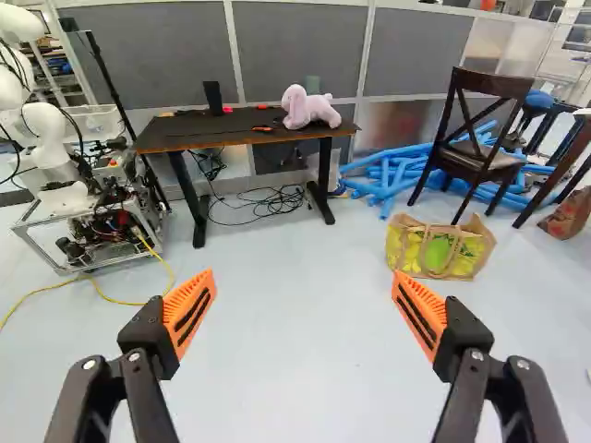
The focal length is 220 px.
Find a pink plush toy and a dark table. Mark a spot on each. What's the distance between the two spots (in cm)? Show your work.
Pink plush toy: at (308, 108), depth ≈ 109.4 cm
Dark table: at (222, 130), depth ≈ 110.9 cm
Difference across the image ≈ 44.8 cm
Depth difference = 110.9 - 109.4 = 1.5 cm
Distance = √(difference across the image² + depth difference²) = √(44.8² + 1.5²) = 44.8 cm
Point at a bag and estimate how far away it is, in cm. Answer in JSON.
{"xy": [440, 246], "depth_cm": 118.0}
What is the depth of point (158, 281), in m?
1.175
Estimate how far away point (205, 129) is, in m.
1.116
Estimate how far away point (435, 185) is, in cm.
193.6
